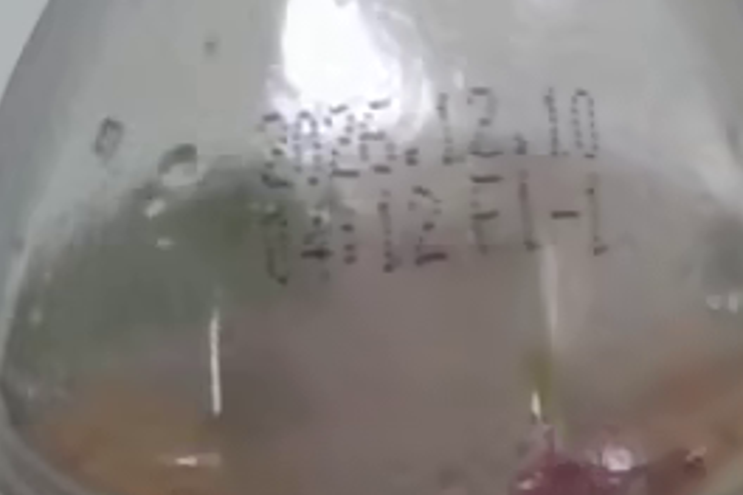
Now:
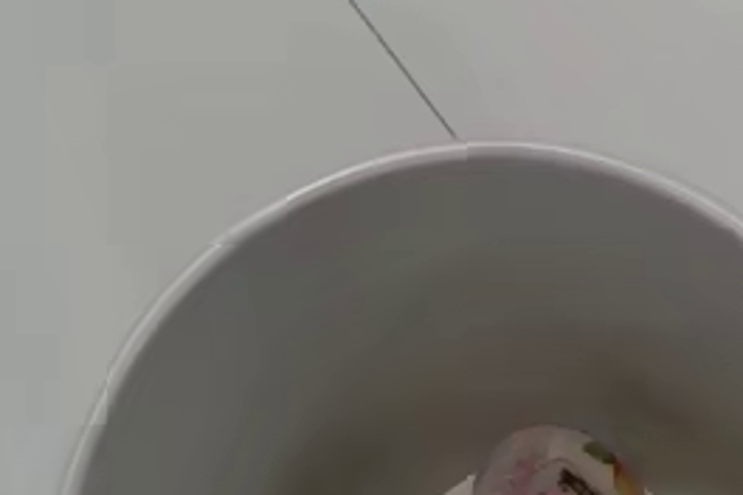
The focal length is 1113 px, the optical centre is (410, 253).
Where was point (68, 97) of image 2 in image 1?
out of view
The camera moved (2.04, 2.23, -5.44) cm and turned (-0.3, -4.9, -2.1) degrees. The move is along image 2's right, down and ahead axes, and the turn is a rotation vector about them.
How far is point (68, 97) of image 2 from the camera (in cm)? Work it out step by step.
In image 1: out of view, so can't triangulate
Depth by eye ≈ 64.1 cm
